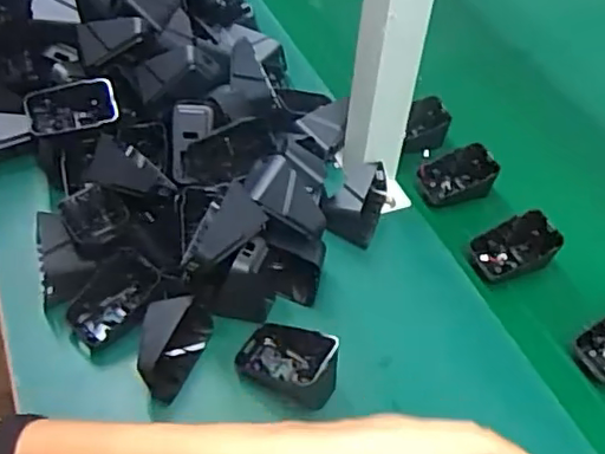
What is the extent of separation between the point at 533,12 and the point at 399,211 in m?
0.536

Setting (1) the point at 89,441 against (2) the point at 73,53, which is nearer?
(1) the point at 89,441

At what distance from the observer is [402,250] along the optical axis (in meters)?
0.591

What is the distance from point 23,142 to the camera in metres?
0.600

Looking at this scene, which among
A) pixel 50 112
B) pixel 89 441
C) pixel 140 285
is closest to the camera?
pixel 89 441

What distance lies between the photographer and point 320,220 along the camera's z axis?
53.4 centimetres

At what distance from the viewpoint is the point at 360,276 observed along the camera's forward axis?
56.9 centimetres

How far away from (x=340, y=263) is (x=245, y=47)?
22.0 centimetres

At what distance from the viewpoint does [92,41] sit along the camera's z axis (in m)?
0.594

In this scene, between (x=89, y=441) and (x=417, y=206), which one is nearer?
(x=89, y=441)

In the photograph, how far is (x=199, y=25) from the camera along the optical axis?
68.3 centimetres

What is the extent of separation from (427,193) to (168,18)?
0.939 feet

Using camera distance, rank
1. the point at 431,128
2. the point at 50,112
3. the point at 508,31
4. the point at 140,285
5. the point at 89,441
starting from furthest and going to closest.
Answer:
the point at 508,31 → the point at 431,128 → the point at 50,112 → the point at 140,285 → the point at 89,441

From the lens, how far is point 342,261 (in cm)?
57.8

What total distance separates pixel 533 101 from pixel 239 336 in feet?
1.892

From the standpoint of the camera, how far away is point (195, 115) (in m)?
0.575

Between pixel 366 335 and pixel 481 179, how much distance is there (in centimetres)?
20.1

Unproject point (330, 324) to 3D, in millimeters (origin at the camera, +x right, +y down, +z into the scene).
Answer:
(22, 76, 535)

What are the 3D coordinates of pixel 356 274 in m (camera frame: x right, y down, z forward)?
(0.045, 0.040, 0.569)

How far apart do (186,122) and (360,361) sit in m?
0.242

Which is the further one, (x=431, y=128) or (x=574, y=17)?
(x=574, y=17)

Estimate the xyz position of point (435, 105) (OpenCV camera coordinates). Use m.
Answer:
(0.134, -0.122, 0.688)

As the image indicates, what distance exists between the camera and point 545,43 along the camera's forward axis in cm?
96.3
